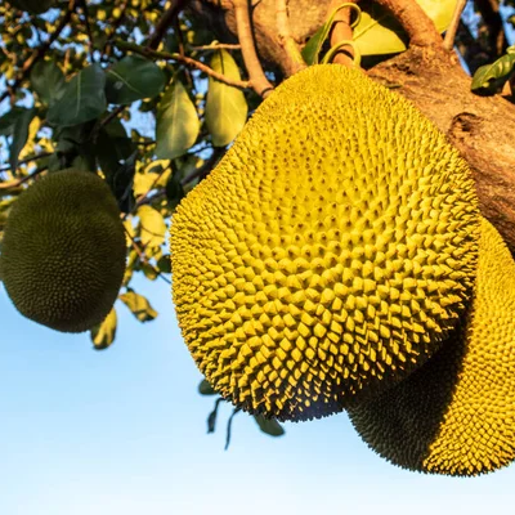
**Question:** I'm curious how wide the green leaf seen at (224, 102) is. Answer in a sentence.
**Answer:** The real width of the green leaf seen at (224, 102) is roughly 52 mm.

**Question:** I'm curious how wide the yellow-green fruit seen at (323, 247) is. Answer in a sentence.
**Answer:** The real width of the yellow-green fruit seen at (323, 247) is roughly 306 mm.

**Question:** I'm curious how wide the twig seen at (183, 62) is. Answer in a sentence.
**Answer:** The real width of the twig seen at (183, 62) is roughly 10 mm.

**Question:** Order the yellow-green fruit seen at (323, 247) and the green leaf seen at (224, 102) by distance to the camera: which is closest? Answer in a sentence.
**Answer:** Between the yellow-green fruit seen at (323, 247) and the green leaf seen at (224, 102), the lens is nearest to the yellow-green fruit.

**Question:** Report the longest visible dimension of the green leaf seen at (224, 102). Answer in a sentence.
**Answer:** The longest measurement of the green leaf seen at (224, 102) is around 124 mm.

